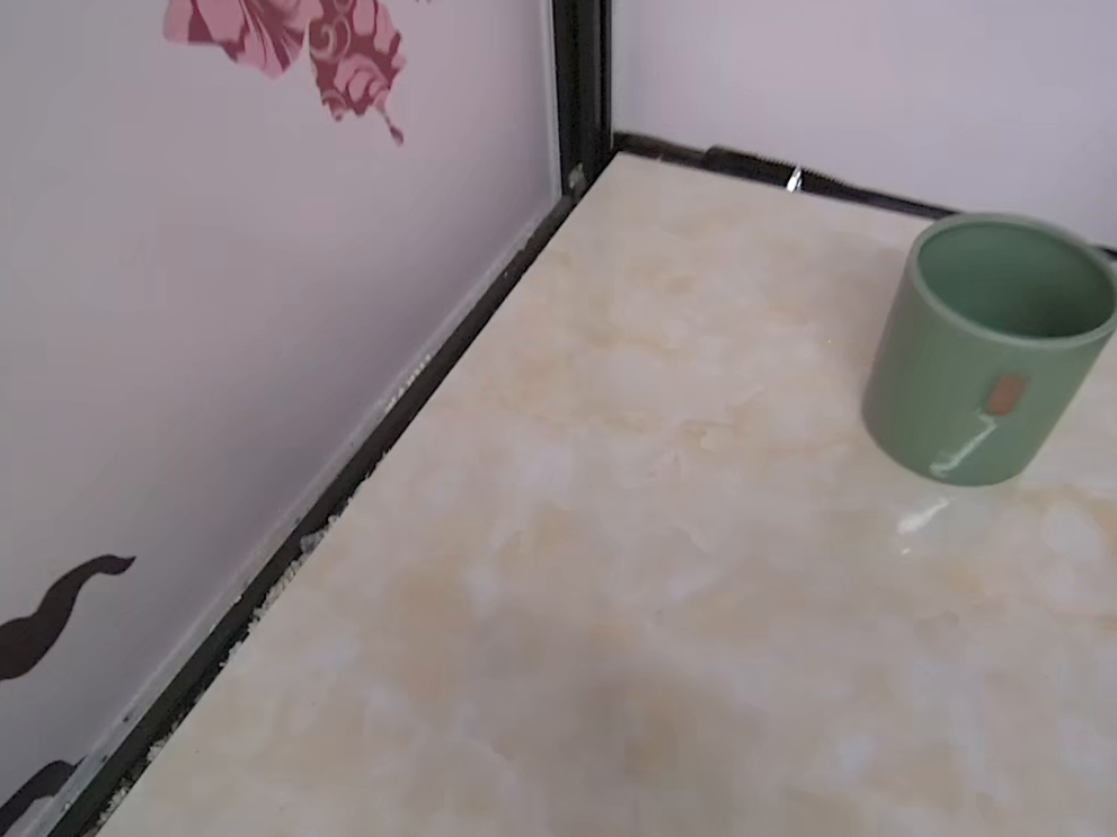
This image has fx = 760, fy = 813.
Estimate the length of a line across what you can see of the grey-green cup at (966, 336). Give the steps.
Physical size ≈ 7.5 cm
Opposite edges: (897, 293), (1070, 400)
Size in pixels = √((1070 - 897)² + (400 - 293)²) = 203 px
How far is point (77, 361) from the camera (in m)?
0.271
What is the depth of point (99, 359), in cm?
27.9
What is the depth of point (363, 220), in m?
0.387
